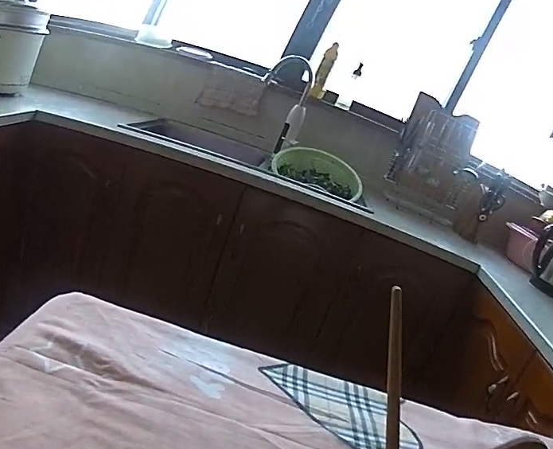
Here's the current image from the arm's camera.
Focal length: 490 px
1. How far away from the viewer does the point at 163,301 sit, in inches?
I'd estimate 63.7 in.
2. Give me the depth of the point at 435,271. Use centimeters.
The depth is 155.8 cm.
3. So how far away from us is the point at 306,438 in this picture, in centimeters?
That's 49.1 cm.
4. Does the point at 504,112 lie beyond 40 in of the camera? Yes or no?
yes
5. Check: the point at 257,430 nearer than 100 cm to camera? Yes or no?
yes
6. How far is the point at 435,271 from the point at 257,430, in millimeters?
The distance is about 1211 mm.
